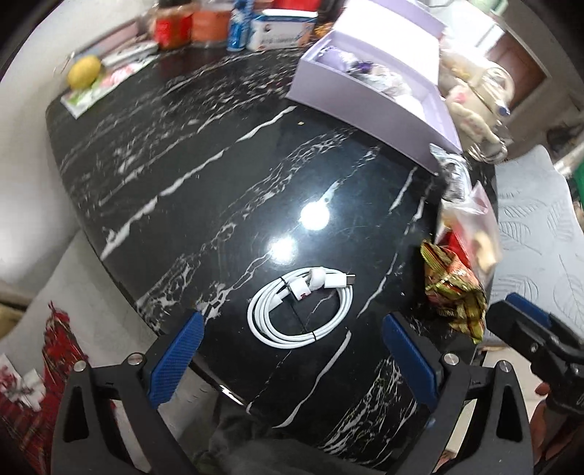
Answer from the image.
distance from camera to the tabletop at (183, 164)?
Approximately 17 centimetres.
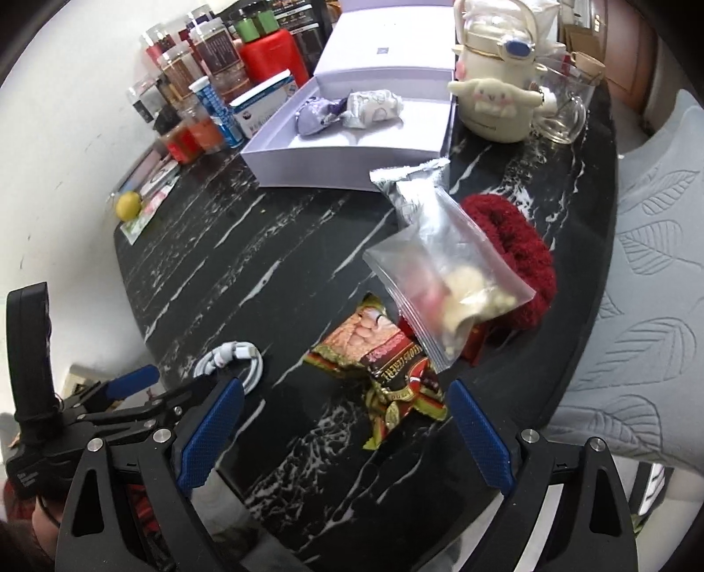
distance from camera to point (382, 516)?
Approximately 15 centimetres.
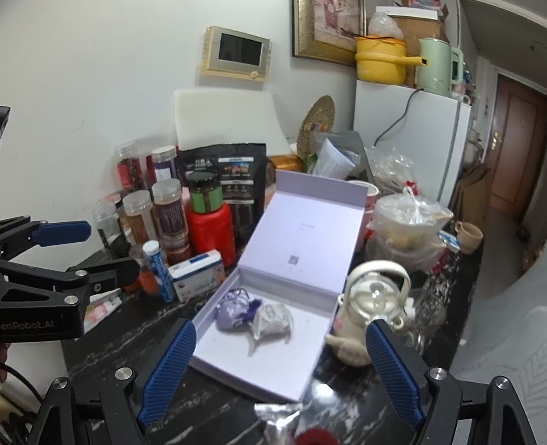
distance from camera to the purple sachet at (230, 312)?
Approximately 43 centimetres.
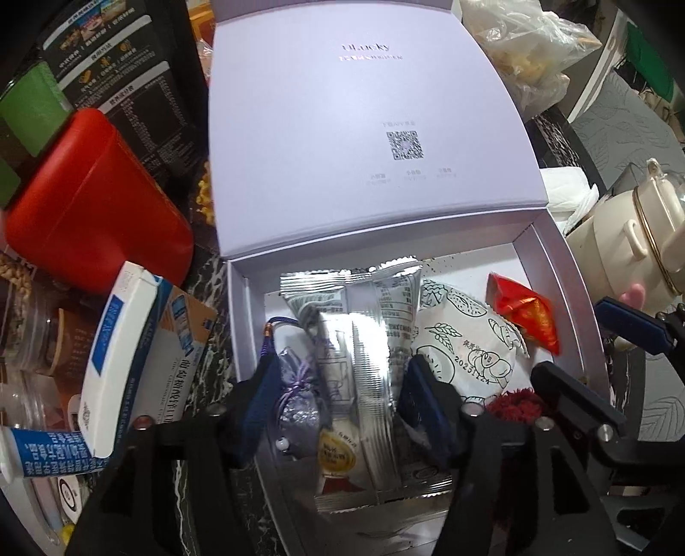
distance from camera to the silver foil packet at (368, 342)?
Approximately 9 centimetres.
